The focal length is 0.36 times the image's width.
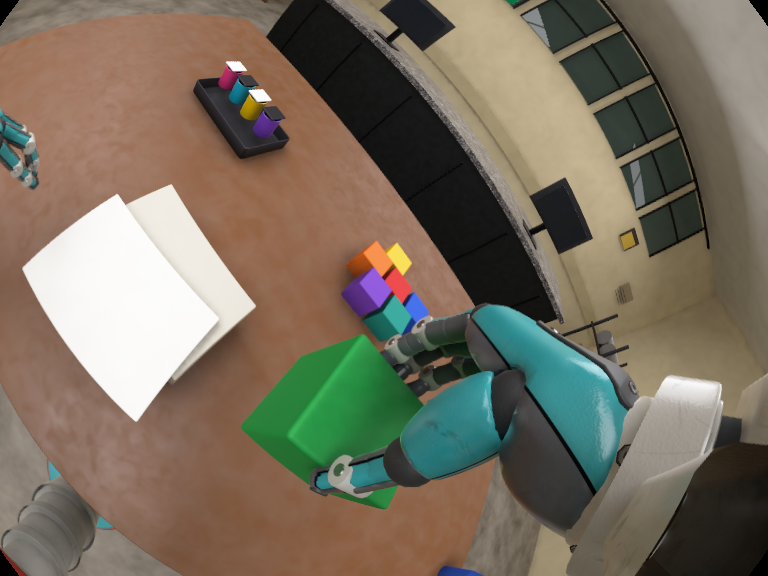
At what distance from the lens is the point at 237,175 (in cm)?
40.3

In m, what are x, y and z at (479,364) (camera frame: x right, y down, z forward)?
(0.024, 0.019, 0.067)

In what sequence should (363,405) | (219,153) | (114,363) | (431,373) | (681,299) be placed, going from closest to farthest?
(363,405) → (431,373) → (114,363) → (219,153) → (681,299)

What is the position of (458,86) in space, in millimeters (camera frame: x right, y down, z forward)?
(1117, -3022, 3344)

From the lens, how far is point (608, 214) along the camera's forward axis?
3355 millimetres

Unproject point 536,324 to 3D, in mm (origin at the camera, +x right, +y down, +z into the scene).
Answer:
(41, 10, 67)

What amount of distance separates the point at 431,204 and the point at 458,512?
85.89 inches

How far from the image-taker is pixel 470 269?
96.12 inches

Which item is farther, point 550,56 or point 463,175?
point 550,56

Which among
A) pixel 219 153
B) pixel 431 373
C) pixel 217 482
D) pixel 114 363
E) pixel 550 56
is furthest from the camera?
pixel 550 56

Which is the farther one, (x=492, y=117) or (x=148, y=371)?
(x=492, y=117)

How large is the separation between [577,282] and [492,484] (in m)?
3.727

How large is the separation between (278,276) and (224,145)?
268 millimetres

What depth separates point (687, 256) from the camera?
9.242 ft

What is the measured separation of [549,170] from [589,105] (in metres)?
1.274

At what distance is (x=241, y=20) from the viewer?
21.62 inches

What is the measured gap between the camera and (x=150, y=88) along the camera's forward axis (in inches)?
11.66

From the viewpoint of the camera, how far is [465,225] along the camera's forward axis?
7.363 feet

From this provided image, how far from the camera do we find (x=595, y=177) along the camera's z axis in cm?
318.8

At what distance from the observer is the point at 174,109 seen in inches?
13.09

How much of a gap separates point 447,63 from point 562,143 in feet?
6.870

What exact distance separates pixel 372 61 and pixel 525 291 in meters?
2.383

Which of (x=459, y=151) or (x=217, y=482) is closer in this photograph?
(x=217, y=482)
